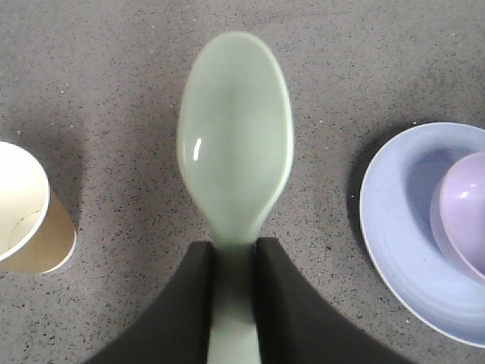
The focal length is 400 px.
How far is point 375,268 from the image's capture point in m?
0.38

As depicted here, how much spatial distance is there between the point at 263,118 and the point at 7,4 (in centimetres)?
49.5

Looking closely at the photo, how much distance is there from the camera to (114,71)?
1.495 ft

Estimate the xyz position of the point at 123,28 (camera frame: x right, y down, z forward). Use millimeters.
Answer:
(-143, -185, 479)

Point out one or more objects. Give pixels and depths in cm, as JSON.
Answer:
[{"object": "spoon", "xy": [234, 142], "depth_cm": 12.5}, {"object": "plate", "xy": [387, 223], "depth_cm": 41.2}, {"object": "cup", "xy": [12, 208], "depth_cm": 35.5}]

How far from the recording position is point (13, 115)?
423mm

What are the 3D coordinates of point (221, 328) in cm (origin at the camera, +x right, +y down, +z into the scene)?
(-0.6, 4.2, 11.8)

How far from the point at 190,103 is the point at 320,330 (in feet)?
0.27

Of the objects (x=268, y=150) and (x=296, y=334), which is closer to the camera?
(x=296, y=334)

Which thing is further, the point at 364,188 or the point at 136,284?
the point at 364,188

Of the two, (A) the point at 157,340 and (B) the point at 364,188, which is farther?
(B) the point at 364,188

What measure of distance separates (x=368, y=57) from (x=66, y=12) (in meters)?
0.37

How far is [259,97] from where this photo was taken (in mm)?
125

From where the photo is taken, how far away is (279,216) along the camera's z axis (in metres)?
0.41

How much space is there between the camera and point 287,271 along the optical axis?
9.7 cm

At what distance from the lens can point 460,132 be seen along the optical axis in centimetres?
44.1

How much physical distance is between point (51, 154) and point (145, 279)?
0.16 metres

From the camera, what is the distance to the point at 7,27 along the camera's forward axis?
463 mm
